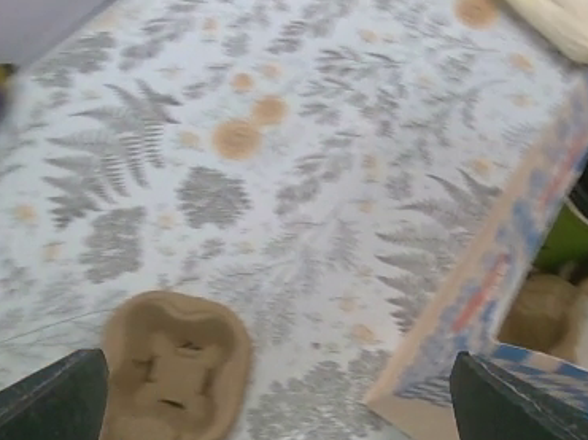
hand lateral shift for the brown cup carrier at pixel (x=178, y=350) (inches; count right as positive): -3.1
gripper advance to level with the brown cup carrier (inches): 7.3
